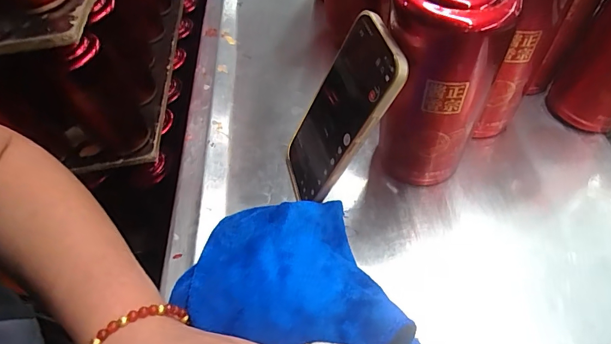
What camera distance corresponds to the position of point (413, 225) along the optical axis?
0.341 m

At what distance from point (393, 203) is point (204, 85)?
246mm

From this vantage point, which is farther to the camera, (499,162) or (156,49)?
(156,49)

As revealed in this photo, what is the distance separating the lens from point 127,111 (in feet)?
1.914

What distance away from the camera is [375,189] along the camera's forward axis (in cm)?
36.7

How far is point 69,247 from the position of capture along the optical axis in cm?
29.2

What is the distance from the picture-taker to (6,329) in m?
0.224

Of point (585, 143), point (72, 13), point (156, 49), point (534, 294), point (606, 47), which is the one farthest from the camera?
point (156, 49)

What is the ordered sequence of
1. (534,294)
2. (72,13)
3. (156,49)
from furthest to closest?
1. (156,49)
2. (72,13)
3. (534,294)

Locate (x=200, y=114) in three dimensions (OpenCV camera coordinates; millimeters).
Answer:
(-108, -60, 427)

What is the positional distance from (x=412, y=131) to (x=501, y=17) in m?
0.106

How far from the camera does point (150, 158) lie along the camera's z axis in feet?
2.069

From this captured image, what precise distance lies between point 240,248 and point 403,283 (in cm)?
12.9

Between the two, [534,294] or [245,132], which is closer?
[534,294]

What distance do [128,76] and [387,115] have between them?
1.316 ft

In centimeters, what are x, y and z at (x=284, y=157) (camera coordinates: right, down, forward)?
(-1.9, -1.4, 39.3)

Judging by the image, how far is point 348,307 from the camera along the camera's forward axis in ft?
0.883

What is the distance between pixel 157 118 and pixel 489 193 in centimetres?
51.8

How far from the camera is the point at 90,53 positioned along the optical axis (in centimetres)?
51.2

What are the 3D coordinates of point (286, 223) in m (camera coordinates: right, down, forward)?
(-0.013, 0.039, 0.311)

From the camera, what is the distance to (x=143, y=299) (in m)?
0.270

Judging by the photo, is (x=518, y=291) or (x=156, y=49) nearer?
(x=518, y=291)

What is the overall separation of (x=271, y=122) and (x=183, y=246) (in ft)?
0.504
